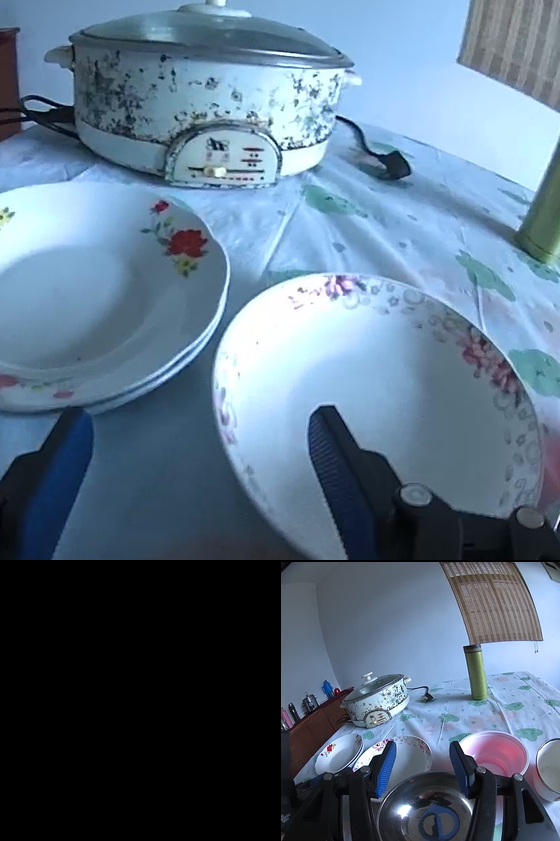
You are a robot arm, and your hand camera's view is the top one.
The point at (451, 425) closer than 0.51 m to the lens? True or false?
True.

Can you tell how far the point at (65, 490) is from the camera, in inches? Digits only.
3.2

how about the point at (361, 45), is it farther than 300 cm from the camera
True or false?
False.

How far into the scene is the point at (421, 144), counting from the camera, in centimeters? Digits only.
63.8

